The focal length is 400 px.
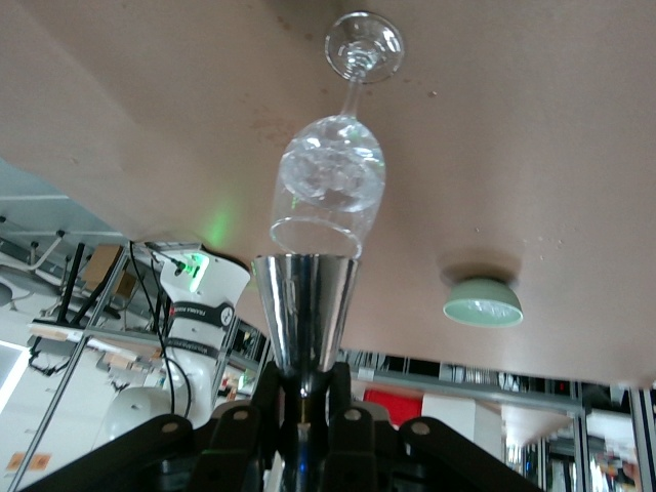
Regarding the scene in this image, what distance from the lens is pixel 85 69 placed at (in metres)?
0.43

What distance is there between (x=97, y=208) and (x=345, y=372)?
2.545 ft

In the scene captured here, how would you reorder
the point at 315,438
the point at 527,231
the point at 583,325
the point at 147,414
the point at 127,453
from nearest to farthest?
the point at 127,453 < the point at 315,438 < the point at 527,231 < the point at 147,414 < the point at 583,325

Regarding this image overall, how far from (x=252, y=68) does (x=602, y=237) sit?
1.587 feet

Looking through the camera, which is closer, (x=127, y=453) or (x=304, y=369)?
(x=127, y=453)

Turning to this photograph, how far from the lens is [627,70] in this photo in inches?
12.45

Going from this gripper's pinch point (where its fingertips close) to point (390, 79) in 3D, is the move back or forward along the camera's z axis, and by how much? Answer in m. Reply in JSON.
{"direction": "forward", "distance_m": 0.205}

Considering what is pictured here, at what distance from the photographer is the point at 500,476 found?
9.1cm

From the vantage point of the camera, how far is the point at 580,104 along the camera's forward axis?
35.2 centimetres

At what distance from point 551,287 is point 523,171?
0.33 m

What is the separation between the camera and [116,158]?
0.59 m

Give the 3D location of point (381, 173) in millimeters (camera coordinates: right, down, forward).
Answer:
(35, -53, 277)

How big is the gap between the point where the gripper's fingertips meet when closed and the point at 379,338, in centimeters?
108.1

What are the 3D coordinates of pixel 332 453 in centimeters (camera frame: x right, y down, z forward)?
(0.0, 4.8, 9.4)

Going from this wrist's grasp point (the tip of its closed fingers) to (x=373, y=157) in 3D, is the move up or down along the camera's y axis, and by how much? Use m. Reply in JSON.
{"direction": "up", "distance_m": 0.126}

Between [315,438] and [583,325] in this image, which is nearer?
[315,438]

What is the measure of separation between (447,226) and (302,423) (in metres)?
0.48

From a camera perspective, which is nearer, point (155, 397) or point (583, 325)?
point (155, 397)

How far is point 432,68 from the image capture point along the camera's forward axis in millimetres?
351

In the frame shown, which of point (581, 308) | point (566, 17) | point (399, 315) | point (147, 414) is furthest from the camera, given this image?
point (399, 315)

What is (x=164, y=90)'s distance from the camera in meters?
0.44

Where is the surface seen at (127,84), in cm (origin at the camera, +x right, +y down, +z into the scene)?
(-22.9, -18.6, 44.3)

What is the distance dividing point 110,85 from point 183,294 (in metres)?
0.47

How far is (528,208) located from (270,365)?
450 mm

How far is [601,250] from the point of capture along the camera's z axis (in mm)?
551

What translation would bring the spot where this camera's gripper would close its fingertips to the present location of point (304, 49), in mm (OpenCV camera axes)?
(-14, -244, 195)

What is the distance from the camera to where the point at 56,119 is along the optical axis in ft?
1.73
